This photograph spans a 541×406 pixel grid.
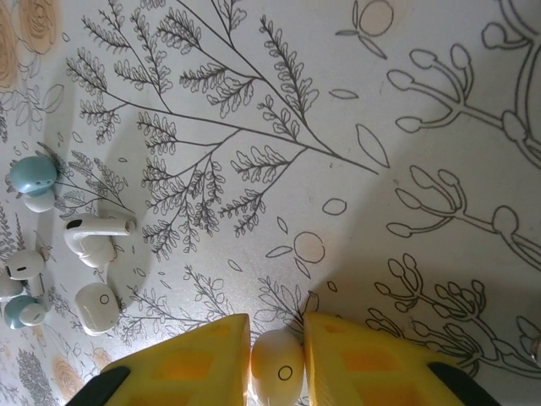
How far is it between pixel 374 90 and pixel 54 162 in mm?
143

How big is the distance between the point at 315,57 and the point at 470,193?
4.4cm

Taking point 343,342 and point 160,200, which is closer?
point 343,342

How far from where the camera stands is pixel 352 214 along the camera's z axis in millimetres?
79

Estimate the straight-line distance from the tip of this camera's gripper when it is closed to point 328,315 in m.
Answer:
0.016

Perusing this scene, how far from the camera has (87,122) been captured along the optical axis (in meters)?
0.127

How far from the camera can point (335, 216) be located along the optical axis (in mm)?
81

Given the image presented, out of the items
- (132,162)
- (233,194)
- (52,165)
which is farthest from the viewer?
(52,165)

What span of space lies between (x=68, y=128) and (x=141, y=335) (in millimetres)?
93

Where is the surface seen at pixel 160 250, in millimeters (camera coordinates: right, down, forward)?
(-42, 18, 121)

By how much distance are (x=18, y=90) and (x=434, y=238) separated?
0.181 metres

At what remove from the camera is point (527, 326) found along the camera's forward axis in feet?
0.213

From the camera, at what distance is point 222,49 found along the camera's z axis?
0.286ft

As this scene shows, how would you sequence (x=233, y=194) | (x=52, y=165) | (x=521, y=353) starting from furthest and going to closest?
(x=52, y=165)
(x=233, y=194)
(x=521, y=353)

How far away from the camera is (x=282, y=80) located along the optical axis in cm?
8.0

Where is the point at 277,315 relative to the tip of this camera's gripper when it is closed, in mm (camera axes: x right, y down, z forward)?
(0, -2, 6)

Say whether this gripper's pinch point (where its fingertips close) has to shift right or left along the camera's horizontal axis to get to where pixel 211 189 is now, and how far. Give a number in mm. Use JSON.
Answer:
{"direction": "left", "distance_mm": 20}

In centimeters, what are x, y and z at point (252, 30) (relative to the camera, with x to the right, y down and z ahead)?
(-0.5, -4.3, 8.1)

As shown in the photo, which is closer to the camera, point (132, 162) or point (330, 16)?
point (330, 16)

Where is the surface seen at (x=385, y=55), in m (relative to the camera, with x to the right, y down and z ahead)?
(0.023, -0.030, 0.067)

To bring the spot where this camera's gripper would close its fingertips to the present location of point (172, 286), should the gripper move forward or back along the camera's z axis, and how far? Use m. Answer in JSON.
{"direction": "forward", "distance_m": 0.029}

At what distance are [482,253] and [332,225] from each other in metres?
0.032

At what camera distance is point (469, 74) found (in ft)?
0.198

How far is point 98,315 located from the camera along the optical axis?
137 mm

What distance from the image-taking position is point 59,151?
0.468 feet

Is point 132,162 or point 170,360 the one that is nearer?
point 170,360

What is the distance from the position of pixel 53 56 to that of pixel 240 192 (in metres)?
0.100
